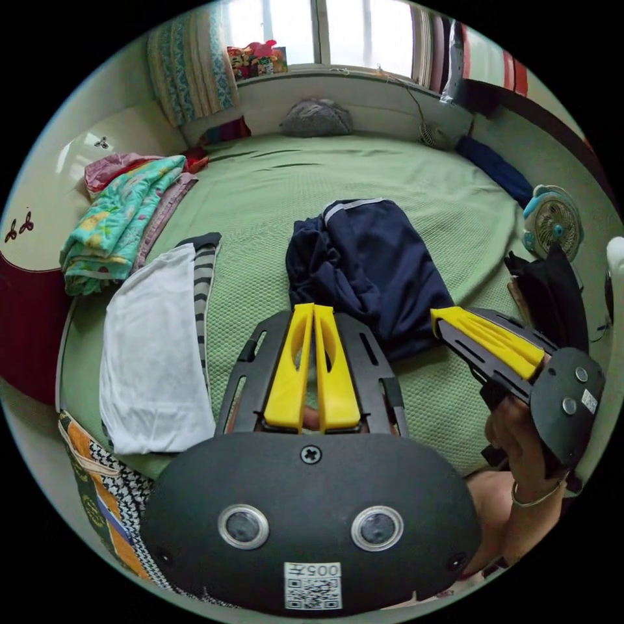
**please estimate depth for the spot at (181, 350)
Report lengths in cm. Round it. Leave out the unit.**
26

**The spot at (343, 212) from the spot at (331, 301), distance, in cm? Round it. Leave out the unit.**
19

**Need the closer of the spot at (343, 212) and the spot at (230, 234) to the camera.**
spot at (343, 212)

